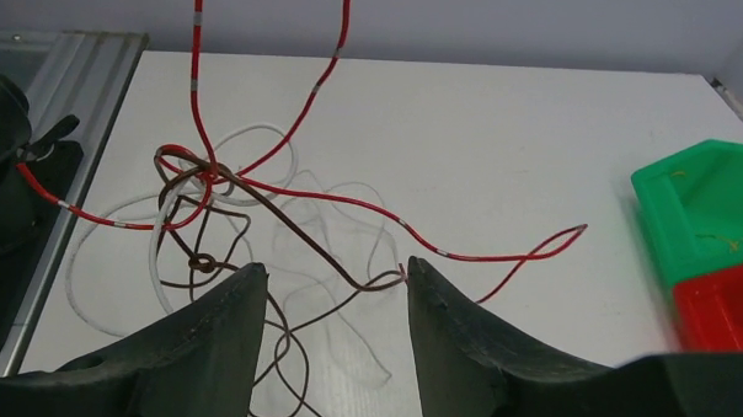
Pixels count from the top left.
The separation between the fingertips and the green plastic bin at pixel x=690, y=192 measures 429 millimetres.
